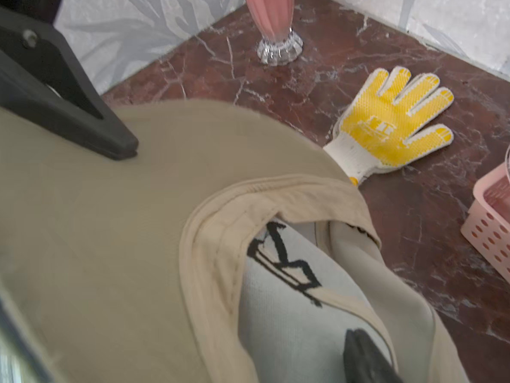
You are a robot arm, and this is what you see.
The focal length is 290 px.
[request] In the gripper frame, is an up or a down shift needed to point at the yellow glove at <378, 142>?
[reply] Down.
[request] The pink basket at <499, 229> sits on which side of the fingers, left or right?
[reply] Right.
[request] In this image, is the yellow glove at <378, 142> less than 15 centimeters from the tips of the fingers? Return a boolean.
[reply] False
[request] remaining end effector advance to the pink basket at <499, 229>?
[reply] Approx. 16.7 centimeters.
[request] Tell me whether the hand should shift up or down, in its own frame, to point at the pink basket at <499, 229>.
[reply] Down.
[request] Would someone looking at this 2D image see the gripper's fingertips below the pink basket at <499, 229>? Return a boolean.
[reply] True.
